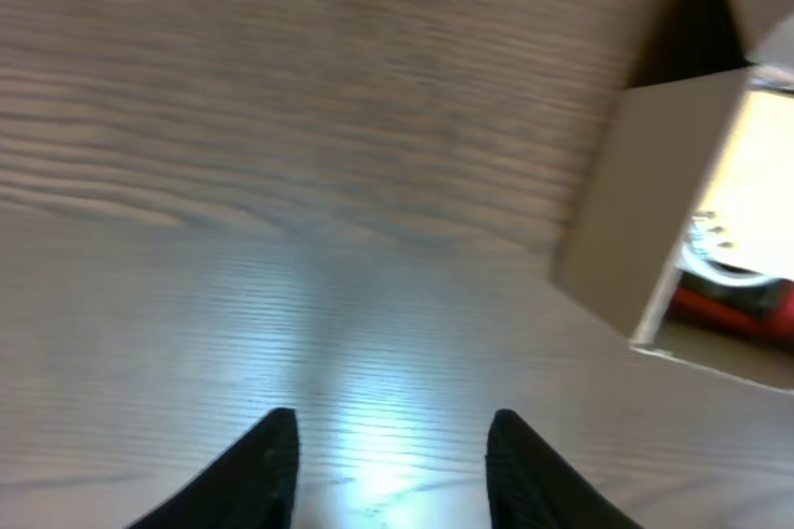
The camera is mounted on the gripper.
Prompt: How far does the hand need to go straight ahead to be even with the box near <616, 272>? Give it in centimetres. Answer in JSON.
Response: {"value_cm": 18.2}

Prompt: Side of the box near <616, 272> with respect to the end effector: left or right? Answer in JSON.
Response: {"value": "right"}

